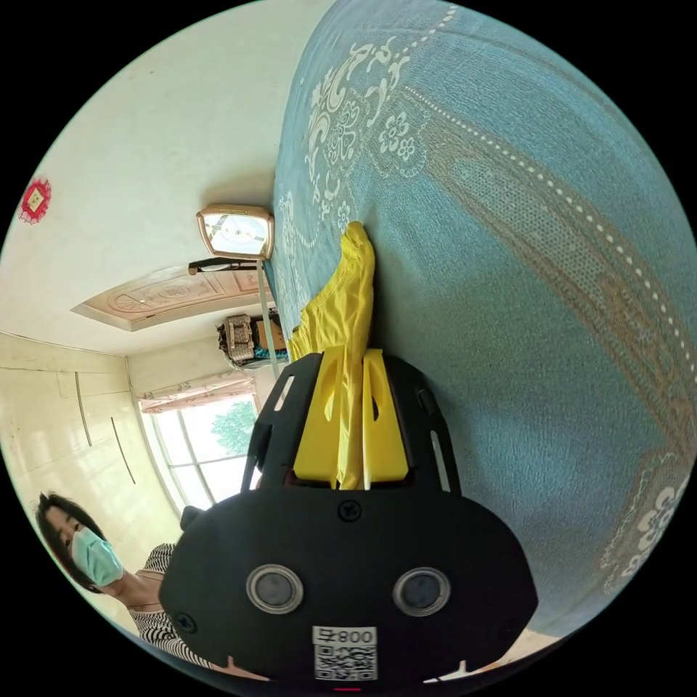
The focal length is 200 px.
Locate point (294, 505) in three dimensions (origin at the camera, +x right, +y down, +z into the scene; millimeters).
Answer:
(-15, 41, 44)

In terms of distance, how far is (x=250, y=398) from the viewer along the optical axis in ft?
9.296

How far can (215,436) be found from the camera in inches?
106.92

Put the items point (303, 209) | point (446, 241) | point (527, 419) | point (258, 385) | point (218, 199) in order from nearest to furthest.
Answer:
point (527, 419) → point (446, 241) → point (303, 209) → point (218, 199) → point (258, 385)

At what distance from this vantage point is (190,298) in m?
1.489

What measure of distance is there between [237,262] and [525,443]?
4.640 ft

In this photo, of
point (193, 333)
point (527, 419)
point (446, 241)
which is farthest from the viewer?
point (193, 333)

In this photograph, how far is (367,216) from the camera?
0.148 m

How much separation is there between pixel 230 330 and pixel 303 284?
2013 mm

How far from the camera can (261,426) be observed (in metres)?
0.074

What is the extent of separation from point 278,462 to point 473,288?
10.7 centimetres

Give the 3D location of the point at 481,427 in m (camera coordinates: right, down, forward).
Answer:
(0.067, 0.038, 0.089)

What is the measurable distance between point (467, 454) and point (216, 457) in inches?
152.06

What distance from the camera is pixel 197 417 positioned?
8.591ft

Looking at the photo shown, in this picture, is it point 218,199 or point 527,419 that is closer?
point 527,419

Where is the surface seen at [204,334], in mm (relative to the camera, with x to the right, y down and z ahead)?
(-2074, -275, 2435)

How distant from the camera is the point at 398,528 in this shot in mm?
40

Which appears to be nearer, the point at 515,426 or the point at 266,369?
the point at 515,426

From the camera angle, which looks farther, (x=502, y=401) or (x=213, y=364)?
(x=213, y=364)

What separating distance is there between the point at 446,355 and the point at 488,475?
0.236 feet

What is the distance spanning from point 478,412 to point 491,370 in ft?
0.079

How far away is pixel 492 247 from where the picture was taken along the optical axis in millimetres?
67

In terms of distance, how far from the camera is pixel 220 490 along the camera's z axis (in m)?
2.660
